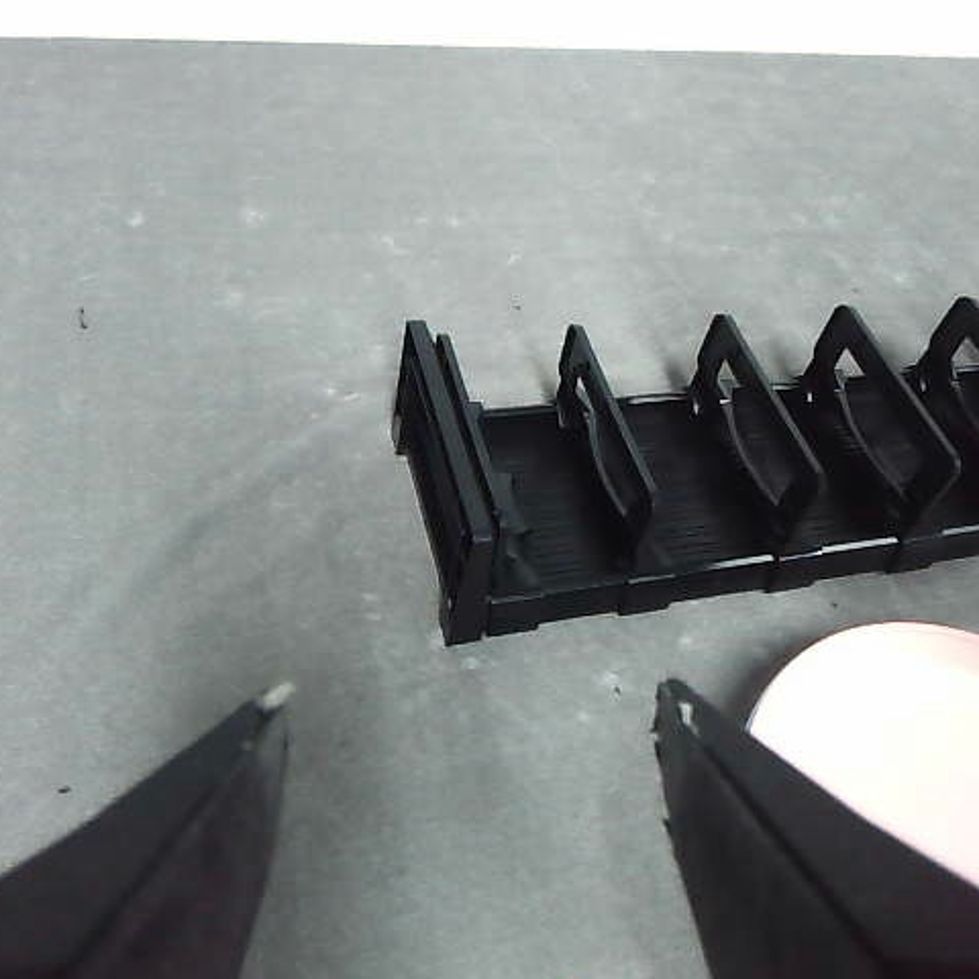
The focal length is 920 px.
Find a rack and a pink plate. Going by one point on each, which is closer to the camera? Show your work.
Rack: at (727, 480), depth ≈ 45.6 cm
Pink plate: at (961, 763), depth ≈ 39.6 cm
Comparison: 39.6 < 45.6
Closer: pink plate
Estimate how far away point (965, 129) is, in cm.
74.6
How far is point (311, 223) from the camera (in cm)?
55.8
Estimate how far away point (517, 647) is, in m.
0.40
